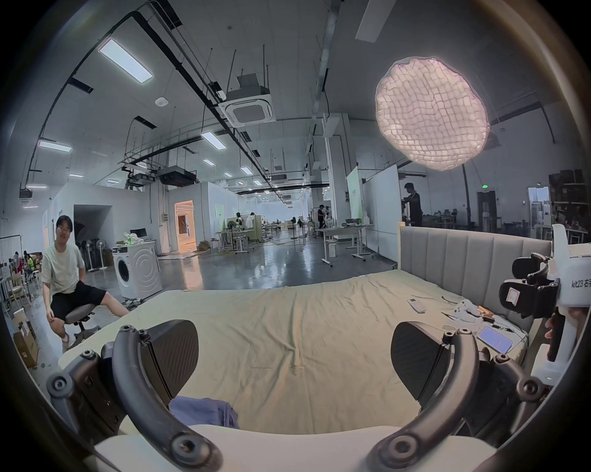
Can you tell me whether the spot at pixel (340, 318) or the spot at pixel (219, 293) is closer to the camera? the spot at pixel (340, 318)
How long would a straight line from the spot at pixel (219, 293) to the spot at pixel (222, 262) be? ~363 cm
What's the depth to the spot at pixel (362, 207)? ~395 cm
